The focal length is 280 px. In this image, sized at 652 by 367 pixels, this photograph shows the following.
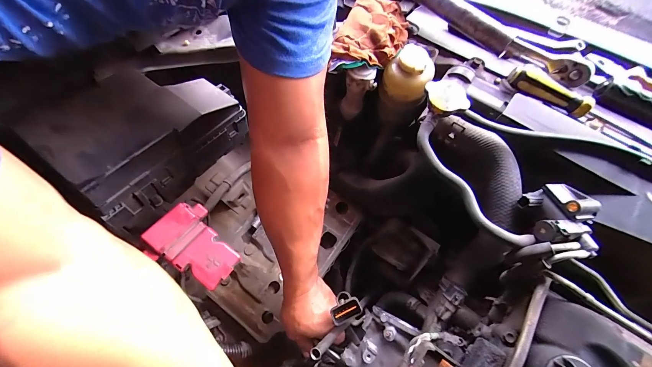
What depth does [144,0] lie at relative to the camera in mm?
225

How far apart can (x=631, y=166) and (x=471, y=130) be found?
0.18 meters

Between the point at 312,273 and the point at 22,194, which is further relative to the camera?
the point at 312,273

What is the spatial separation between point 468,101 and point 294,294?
0.34 meters

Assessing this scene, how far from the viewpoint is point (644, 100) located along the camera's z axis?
400 mm

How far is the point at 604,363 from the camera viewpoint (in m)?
0.26

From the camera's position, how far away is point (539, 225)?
1.032 ft

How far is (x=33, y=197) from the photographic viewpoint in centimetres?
19.0

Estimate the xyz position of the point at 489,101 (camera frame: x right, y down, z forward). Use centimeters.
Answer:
(22.5, -11.3, 38.8)

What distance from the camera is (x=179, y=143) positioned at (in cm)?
35.0

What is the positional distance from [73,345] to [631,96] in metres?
0.68

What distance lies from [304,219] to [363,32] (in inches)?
11.17

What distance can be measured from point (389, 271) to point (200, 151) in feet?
1.37

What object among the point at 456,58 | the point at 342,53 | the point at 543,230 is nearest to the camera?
the point at 543,230

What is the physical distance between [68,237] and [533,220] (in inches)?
17.82

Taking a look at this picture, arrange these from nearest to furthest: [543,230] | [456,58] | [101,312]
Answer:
[101,312] → [543,230] → [456,58]

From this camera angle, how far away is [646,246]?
1.043ft

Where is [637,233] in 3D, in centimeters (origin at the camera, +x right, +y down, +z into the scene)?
(34.5, 5.6, 31.2)

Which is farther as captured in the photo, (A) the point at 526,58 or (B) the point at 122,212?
(A) the point at 526,58

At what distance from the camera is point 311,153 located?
33.7 centimetres

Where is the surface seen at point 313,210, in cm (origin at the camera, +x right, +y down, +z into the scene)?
(-1.6, 3.6, 37.0)

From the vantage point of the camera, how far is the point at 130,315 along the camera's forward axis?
0.23 m

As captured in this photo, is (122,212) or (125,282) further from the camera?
(122,212)
